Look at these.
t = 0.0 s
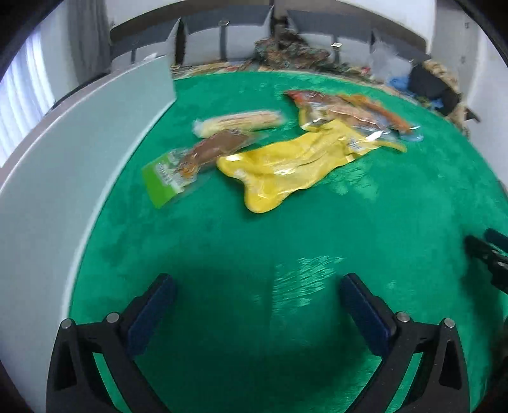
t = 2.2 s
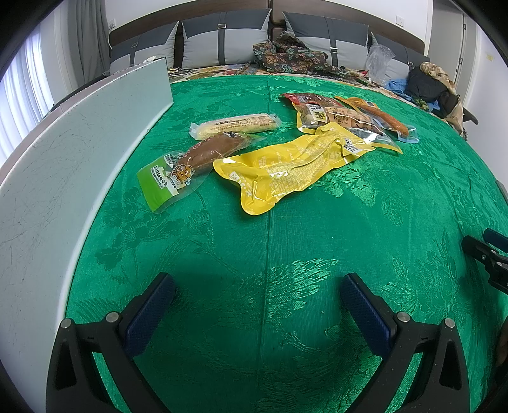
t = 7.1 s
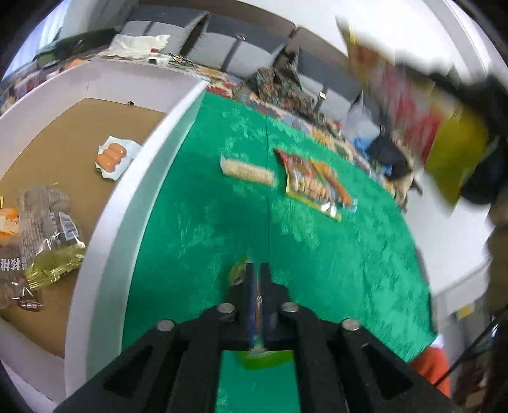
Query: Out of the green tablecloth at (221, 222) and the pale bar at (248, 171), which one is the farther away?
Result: The pale bar is further.
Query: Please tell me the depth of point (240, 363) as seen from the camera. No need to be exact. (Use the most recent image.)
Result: Somewhere near 16 centimeters.
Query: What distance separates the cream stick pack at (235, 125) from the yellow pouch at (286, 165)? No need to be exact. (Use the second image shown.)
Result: Close to 10 centimeters.
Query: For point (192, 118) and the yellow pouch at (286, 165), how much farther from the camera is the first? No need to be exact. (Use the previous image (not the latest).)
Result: by 10 centimeters
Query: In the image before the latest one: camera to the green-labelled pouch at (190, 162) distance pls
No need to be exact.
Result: Close to 15 centimeters.
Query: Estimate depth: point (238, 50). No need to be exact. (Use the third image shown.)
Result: I'd estimate 86 centimeters.
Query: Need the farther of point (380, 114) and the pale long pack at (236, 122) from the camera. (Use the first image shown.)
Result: The more distant is point (380, 114).
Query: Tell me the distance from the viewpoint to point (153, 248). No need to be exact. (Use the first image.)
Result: Point (153, 248) sits about 13 centimeters away.
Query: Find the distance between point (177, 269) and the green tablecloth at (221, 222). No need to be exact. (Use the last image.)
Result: Best guess: 9 centimeters.
